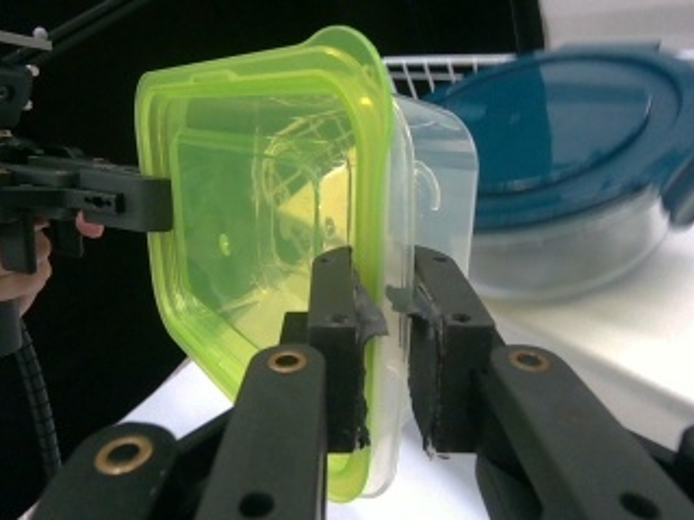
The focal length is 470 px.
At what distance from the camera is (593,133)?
0.20 m

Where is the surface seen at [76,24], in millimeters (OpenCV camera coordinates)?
(-549, -478, 940)

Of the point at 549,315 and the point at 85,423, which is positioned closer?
the point at 549,315

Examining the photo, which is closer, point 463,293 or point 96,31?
point 463,293

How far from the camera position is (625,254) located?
20.7 cm

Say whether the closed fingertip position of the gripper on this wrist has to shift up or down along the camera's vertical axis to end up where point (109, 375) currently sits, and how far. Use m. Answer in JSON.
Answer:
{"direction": "down", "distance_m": 0.319}

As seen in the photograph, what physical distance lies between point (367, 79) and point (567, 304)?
0.17m

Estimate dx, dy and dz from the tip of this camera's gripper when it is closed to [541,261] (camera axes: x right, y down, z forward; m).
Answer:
(0.078, -0.008, 0.096)

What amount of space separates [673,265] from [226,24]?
1.21 metres

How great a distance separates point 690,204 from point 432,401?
0.500ft

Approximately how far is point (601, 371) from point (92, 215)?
22.6cm

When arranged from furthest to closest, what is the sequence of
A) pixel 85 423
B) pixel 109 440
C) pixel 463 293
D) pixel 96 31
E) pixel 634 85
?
pixel 85 423 → pixel 96 31 → pixel 634 85 → pixel 463 293 → pixel 109 440

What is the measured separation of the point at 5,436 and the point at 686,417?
4.593ft

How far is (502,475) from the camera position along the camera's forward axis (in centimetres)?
6.8

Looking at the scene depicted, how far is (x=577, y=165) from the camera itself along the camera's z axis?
186mm

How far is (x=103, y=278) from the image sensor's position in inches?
47.34

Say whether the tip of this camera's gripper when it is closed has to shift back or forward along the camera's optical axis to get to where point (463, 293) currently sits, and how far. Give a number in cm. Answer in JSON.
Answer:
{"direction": "back", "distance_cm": 2.9}

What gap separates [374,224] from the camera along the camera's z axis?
0.310ft

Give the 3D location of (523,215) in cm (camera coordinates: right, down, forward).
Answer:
(6.7, -1.7, 18.0)

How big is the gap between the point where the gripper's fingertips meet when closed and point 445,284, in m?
0.03

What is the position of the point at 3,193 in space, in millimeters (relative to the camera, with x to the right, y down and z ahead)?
(-136, -26, 183)

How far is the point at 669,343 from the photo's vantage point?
7.47 inches

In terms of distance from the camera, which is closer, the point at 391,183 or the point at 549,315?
the point at 391,183

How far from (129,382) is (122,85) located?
2.701 feet

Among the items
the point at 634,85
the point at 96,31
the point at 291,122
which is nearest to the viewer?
the point at 291,122

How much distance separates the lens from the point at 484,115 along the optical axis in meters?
0.24

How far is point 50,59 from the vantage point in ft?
3.05
